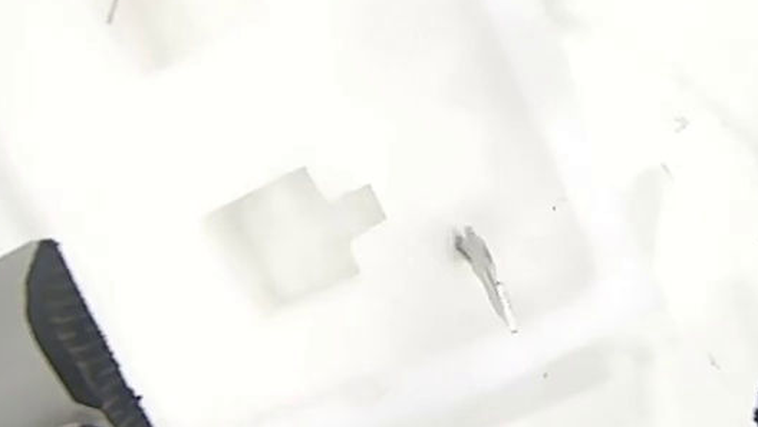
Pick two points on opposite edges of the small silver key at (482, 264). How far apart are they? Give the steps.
Real size: about 3.2 cm
Endpoints: (459, 229), (514, 314)
Size in pixels = sqrt((514 - 459)^2 + (314 - 229)^2) = 101 px
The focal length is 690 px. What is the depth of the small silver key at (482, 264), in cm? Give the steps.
Distance = focal length * real size / size in pixels = 690 * 3.2 / 101 = 21.9 cm
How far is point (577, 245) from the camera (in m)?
0.208
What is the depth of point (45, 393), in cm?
9.3
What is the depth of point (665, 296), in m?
0.248
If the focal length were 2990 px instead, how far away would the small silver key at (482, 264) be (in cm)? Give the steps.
Distance = focal length * real size / size in pixels = 2990 * 3.2 / 101 = 94.7 cm
